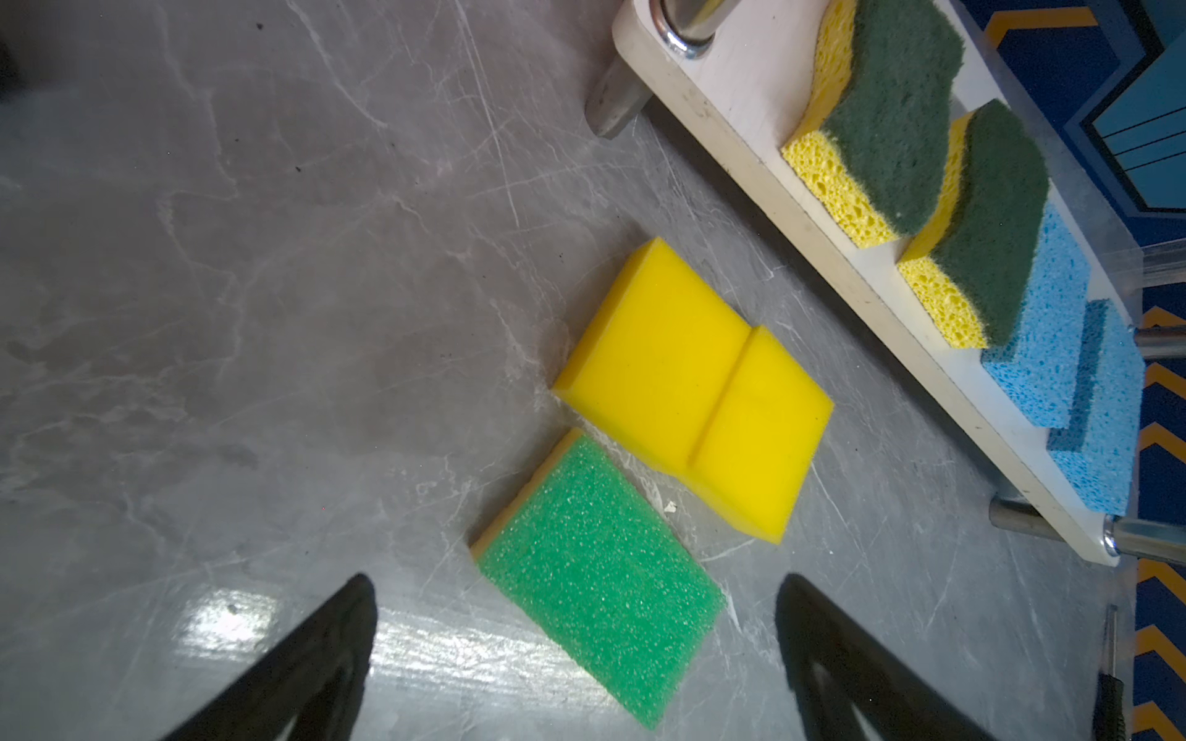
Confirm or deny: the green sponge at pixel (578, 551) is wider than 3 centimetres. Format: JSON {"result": true}
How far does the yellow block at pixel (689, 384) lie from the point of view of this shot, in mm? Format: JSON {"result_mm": 204}
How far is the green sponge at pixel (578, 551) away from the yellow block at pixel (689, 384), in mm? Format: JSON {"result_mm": 90}
